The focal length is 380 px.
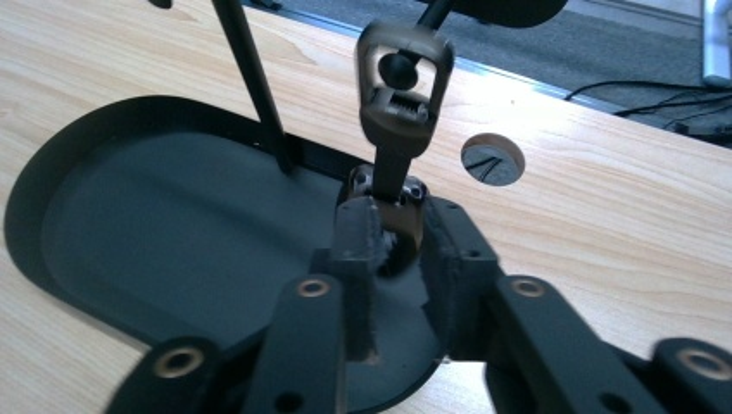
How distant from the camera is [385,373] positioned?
218 millimetres

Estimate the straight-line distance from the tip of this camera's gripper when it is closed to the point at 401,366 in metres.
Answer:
0.139

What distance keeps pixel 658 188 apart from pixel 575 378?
12.03 inches

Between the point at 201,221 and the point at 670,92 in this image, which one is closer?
the point at 201,221

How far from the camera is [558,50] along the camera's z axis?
4.282 ft

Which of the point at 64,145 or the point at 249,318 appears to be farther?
the point at 64,145

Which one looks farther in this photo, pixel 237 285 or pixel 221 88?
pixel 221 88

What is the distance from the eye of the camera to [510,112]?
0.314 metres

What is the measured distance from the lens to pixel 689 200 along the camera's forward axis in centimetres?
27.8

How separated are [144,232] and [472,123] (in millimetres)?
260

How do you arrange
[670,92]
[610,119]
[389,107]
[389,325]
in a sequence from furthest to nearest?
[670,92]
[610,119]
[389,325]
[389,107]

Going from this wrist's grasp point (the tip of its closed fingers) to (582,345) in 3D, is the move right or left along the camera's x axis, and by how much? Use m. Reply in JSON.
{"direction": "right", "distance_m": 0.023}

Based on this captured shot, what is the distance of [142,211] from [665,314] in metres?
0.358

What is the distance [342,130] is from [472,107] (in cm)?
11.1

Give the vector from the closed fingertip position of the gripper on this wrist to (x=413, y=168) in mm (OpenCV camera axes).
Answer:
(28, -36, 176)

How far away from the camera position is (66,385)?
21.4cm

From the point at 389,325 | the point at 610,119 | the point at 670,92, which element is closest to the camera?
the point at 389,325

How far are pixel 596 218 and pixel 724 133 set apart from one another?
1298 mm

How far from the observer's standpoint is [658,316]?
9.37 inches

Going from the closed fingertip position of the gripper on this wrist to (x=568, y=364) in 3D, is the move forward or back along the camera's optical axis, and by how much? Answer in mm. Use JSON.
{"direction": "back", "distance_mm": 61}

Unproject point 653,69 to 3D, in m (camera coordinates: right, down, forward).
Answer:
(0.984, -0.468, 1.272)

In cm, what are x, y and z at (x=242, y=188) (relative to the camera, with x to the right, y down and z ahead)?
(-9.0, -1.3, 27.4)

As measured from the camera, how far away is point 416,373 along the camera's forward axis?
0.215 meters

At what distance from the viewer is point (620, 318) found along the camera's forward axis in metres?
0.237

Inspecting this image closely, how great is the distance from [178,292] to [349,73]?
0.224m

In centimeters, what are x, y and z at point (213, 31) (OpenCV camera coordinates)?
(-14.6, -16.7, 35.7)

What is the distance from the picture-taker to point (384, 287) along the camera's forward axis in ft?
0.791
